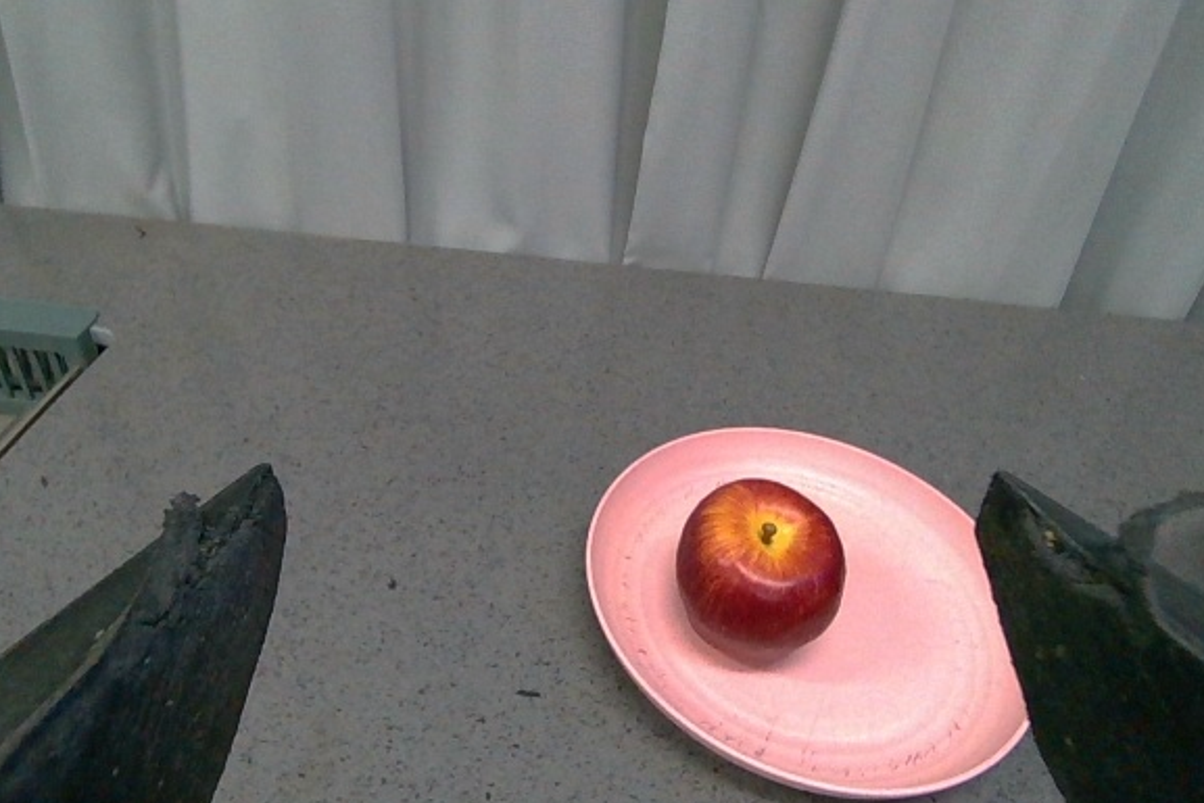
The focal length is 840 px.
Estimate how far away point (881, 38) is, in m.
0.620
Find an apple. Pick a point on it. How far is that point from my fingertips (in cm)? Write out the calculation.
Where the fingertips would meet: at (632, 496), depth ≈ 10.2 cm
Apple: at (760, 562), depth ≈ 37.7 cm
Forward = object depth - fingertip depth = 37.7 - 10.2 = 27.5 cm
Right of the fingertips ≈ 8.6 cm
Down from the fingertips ≈ 8.0 cm
Total distance = √(forward² + right² + down²) = √(27.5² + 8.6² + 8.0²) = 29.9 cm
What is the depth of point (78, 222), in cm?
77.1
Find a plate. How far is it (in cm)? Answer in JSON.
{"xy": [898, 706], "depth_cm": 39.0}
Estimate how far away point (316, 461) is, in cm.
51.9
